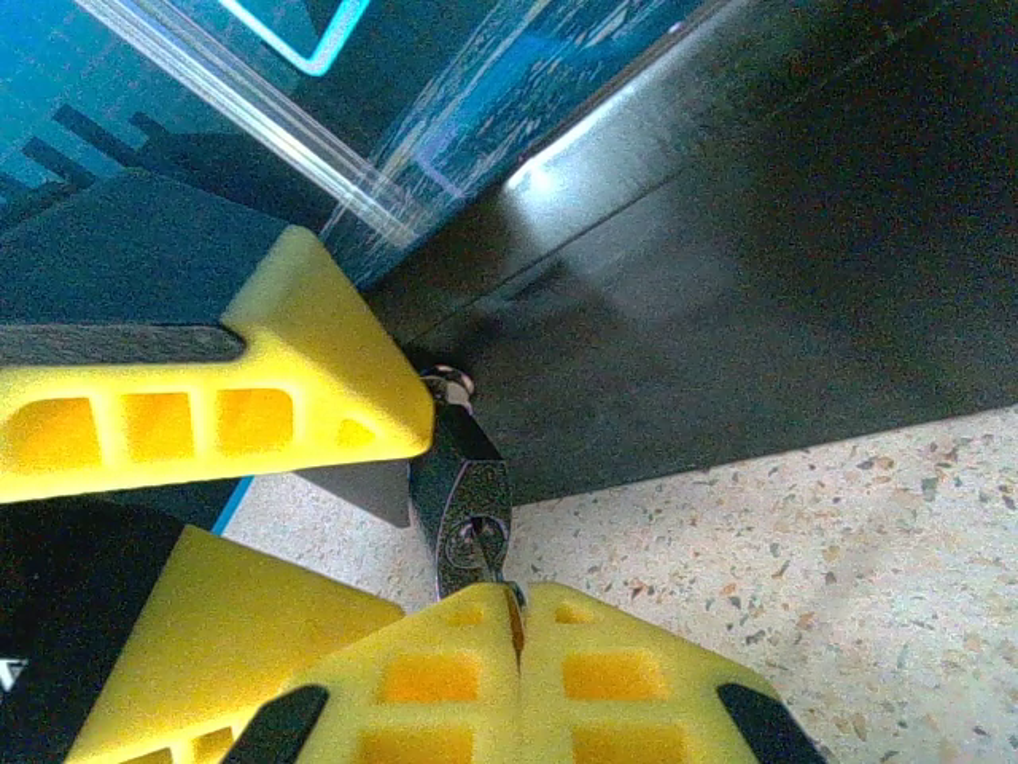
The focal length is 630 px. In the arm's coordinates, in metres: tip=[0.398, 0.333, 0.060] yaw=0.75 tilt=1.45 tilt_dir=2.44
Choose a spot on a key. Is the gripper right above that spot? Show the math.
Key: pixel (517, 597)
Going straight down, the gripper lands at: (520, 619)
Error right in the image ≈ 0.007 m
Error up in the image ≈ -0.003 m
Image right, in the arm's axes = (cos(yaw), sin(yaw)) = (cos(0.75), sin(0.75)) = (0.732, 0.682)
Image up, in the arm's axes = (-sin(yaw), cos(yaw)) = (-0.682, 0.732)
Move = error right × image right + error up × image up = 0.007 × (0.732, 0.682) + (-0.003) × (-0.682, 0.732) = (0.007, 0.003) m
New position = tip + move = (0.398, 0.333) + (0.007, 0.003) = (0.405, 0.336) m
Distance to move = √(0.007² + 0.003²) = 0.008 m
Lined up (within 0.02 m)? 0.008 < 0.02, so yes
